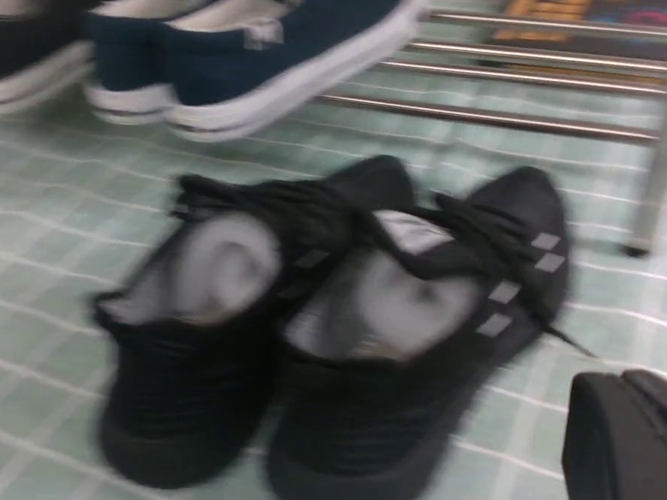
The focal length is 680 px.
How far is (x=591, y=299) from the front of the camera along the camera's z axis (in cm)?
42.3

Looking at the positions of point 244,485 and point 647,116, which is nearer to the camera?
point 244,485

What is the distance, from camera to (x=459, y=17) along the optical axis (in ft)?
2.219

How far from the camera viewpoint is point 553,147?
0.562 metres

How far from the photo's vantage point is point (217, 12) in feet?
1.582

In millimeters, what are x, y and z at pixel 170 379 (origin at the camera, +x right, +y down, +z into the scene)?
(-75, 59, 311)

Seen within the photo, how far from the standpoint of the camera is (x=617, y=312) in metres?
0.413

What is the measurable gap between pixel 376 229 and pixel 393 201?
0.409 ft

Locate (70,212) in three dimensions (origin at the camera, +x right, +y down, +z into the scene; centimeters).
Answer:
(-21.5, -3.0, 56.6)

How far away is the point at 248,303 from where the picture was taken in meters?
0.327

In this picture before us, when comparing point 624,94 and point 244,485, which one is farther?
point 624,94

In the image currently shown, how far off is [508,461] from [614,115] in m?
0.365

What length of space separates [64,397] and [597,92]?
19.26 inches

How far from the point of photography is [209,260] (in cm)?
37.9

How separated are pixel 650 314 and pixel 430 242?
0.173 metres

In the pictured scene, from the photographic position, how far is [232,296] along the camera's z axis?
391 mm

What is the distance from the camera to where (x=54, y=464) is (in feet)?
1.161

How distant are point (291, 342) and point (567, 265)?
190 millimetres

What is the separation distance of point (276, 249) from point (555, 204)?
0.582 ft

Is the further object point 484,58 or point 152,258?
point 484,58

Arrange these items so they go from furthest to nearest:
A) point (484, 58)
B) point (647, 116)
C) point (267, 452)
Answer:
point (484, 58) → point (647, 116) → point (267, 452)

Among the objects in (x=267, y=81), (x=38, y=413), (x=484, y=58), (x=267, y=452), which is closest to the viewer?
(x=267, y=452)

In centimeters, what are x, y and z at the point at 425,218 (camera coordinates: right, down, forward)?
(4.7, -1.6, 34.8)
